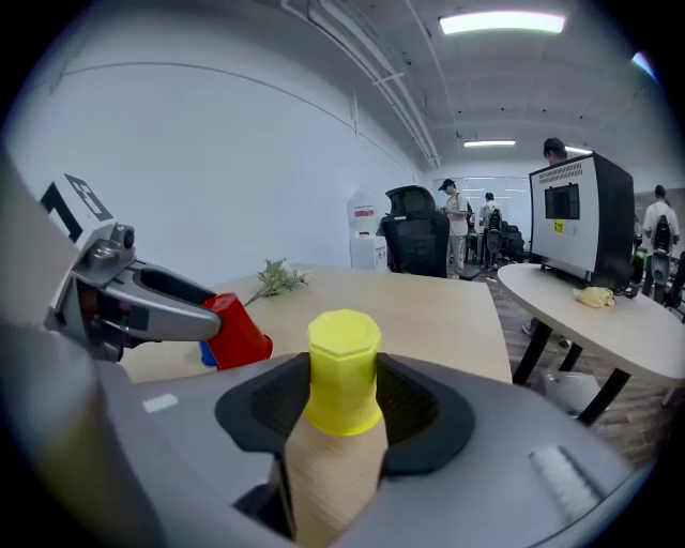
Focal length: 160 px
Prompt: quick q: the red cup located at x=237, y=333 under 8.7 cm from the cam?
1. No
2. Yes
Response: 1

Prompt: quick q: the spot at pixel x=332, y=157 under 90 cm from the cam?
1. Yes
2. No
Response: 2

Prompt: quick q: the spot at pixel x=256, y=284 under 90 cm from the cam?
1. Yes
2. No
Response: 1

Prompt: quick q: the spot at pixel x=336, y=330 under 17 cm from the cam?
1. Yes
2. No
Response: 1

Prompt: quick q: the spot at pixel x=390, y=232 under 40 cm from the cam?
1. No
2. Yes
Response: 1

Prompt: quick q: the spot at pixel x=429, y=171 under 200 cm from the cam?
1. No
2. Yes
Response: 1

